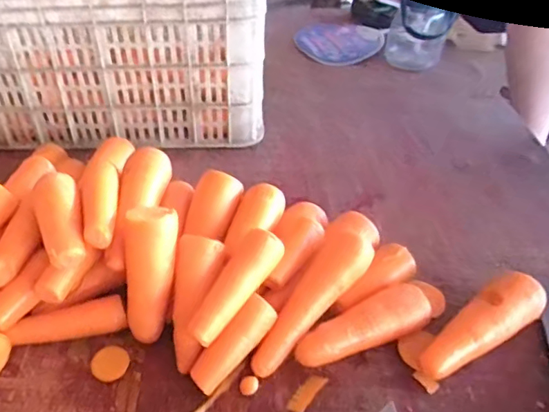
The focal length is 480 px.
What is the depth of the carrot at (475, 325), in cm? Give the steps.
Opposite edges: (419, 365), (539, 282)
Physical size ~ 15.7 cm
Size in pixels = sqrt((539 - 419)**2 + (365 - 282)**2) = 146 px
Depth = focal length * physical size / size in pixels = 480 * 15.7 / 146 = 51.6 cm
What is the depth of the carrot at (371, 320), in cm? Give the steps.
Opposite edges: (294, 357), (427, 297)
Physical size ~ 16.0 cm
Size in pixels = sqrt((427 - 294)**2 + (357 - 297)**2) = 146 px
Depth = focal length * physical size / size in pixels = 480 * 16.0 / 146 = 52.6 cm
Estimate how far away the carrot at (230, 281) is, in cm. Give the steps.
Opposite edges: (274, 233), (193, 337)
Physical size ~ 14.0 cm
Size in pixels = sqrt((274 - 193)**2 + (337 - 233)**2) = 132 px
Depth = focal length * physical size / size in pixels = 480 * 14.0 / 132 = 50.9 cm
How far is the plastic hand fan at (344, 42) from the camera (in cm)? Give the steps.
Opposite edges: (293, 40), (383, 45)
Physical size ~ 21.9 cm
Size in pixels = sqrt((383 - 293)**2 + (45 - 40)**2) = 90 px
Depth = focal length * physical size / size in pixels = 480 * 21.9 / 90 = 116.8 cm
